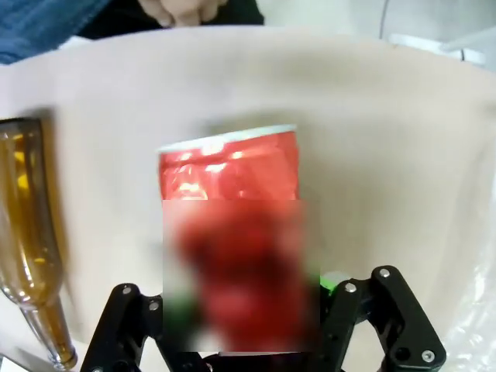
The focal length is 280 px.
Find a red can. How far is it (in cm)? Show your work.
Location: (229, 167)
Edges: (174, 244), (302, 237)
Span in pixels = √((302 - 174)² + (244 - 237)²) = 128 px
Real span ≈ 4.7 cm
Distance = focal length · real span / span in pixels = 280 · 4.7 / 128 = 10.3 cm
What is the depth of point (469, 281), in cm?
14.2
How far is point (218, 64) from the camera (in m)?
0.128
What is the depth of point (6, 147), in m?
0.113
